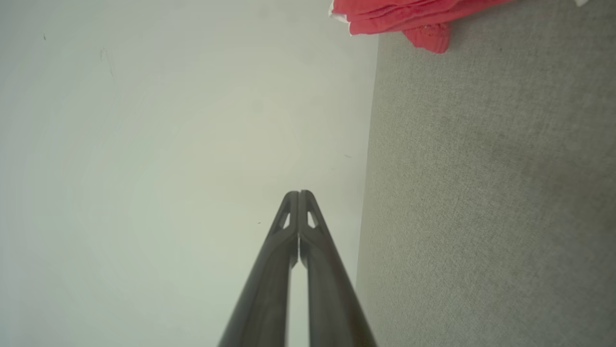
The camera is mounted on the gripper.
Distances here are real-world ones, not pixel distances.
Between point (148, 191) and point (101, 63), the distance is 284 mm.
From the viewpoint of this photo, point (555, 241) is 116 mm away.
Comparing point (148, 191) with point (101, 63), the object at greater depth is point (148, 191).
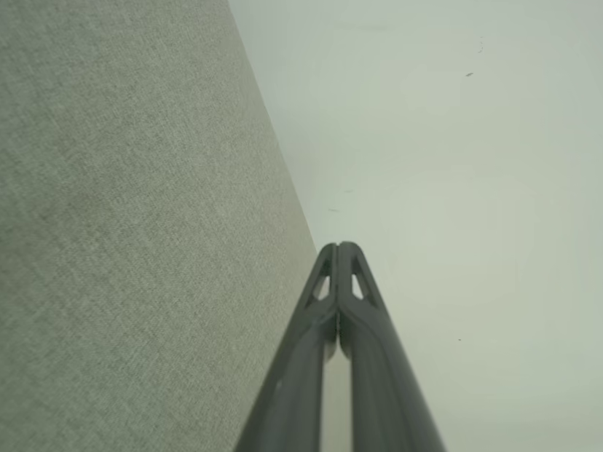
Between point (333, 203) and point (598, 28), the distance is 435 mm.
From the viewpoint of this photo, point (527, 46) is 457 mm away.
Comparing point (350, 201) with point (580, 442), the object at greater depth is point (580, 442).
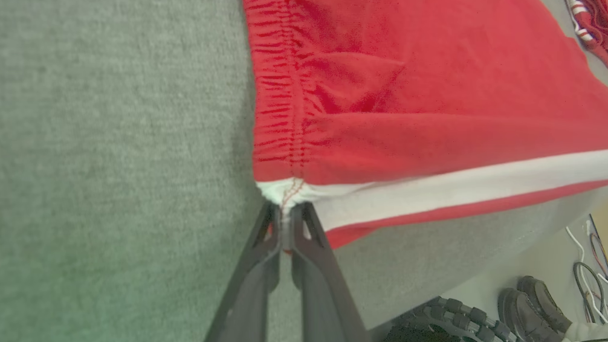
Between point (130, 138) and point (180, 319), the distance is 63 mm.
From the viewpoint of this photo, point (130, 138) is 93 mm away.
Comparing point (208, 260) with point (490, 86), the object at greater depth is point (490, 86).
